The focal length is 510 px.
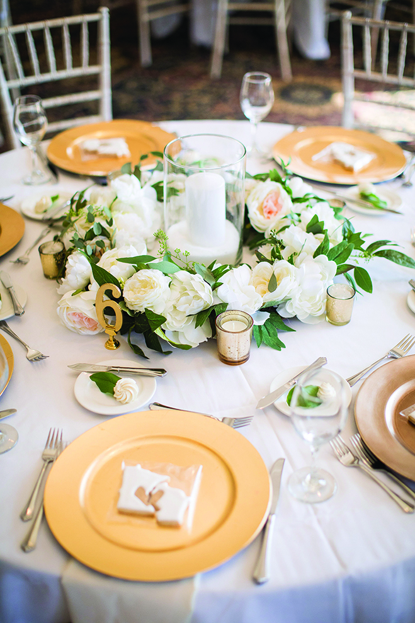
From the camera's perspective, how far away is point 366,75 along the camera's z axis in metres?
2.04

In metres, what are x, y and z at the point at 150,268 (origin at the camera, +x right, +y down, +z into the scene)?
(-0.11, -0.08, 0.98)

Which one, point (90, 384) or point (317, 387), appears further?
point (90, 384)

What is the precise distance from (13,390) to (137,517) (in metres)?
0.38

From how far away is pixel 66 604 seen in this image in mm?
685

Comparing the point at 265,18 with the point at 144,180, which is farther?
the point at 265,18

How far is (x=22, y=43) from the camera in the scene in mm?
5316

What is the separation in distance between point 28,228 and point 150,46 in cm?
444

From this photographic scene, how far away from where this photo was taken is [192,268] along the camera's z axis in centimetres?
105

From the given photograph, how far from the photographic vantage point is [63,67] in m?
4.74

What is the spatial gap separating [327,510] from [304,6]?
4742 millimetres

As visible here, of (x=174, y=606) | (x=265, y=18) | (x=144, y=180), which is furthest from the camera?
(x=265, y=18)

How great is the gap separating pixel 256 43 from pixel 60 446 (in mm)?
5284

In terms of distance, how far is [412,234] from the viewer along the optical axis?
1335 mm

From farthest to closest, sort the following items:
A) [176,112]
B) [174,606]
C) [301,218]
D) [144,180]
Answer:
1. [176,112]
2. [144,180]
3. [301,218]
4. [174,606]

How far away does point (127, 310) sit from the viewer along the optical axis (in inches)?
38.9

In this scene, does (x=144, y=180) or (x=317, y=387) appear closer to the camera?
(x=317, y=387)

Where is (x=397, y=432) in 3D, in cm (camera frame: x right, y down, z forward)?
(31, 20, 83)

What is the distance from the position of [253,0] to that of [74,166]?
4570 mm

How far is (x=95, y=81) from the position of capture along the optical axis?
452 cm

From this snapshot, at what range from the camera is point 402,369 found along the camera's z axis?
94cm

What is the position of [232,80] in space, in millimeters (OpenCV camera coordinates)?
(220, -2017, 4453)

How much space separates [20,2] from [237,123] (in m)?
5.96
